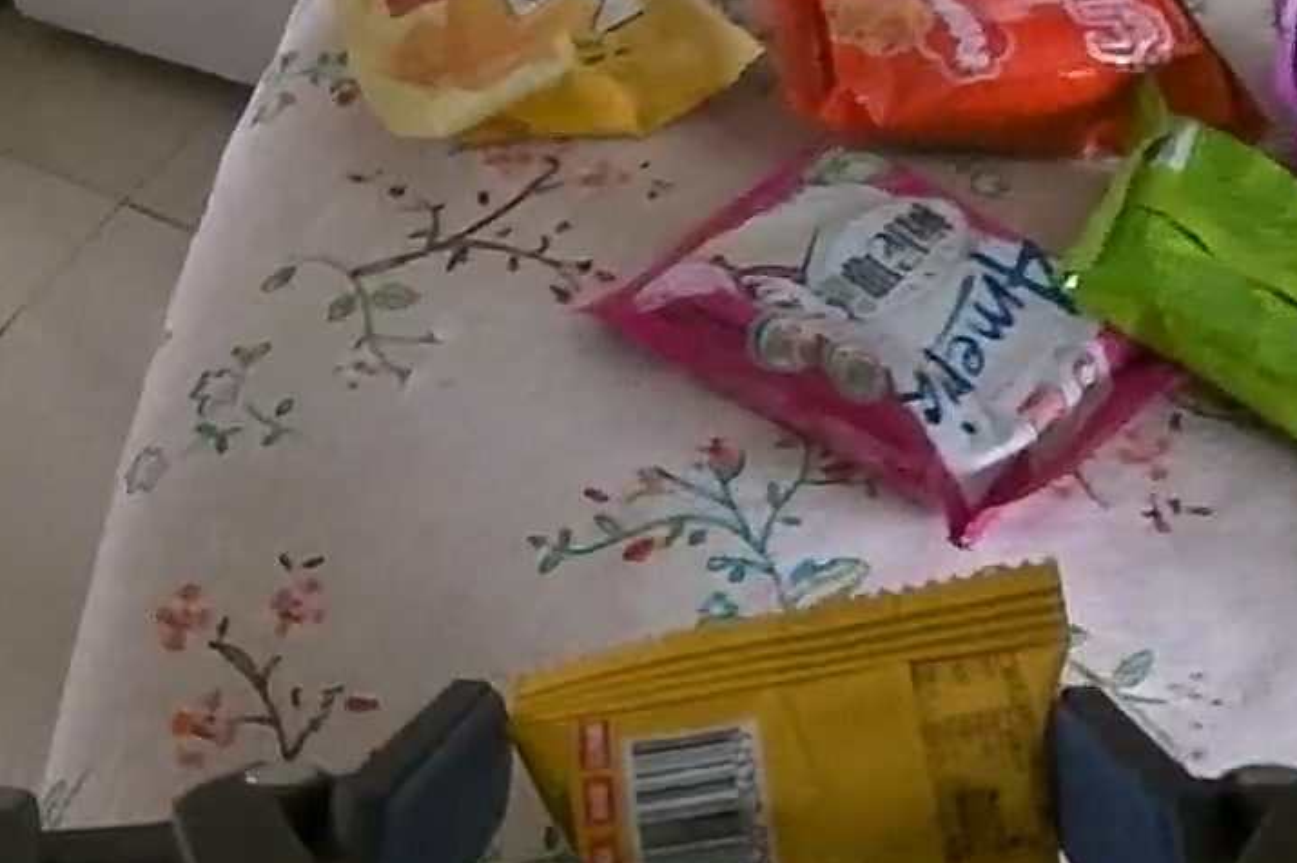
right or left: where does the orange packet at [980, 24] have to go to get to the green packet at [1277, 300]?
Right.
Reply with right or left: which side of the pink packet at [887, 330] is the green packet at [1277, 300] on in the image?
Right.
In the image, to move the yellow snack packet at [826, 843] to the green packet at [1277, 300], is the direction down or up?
Up.
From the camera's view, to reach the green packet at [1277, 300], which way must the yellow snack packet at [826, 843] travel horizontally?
Right.
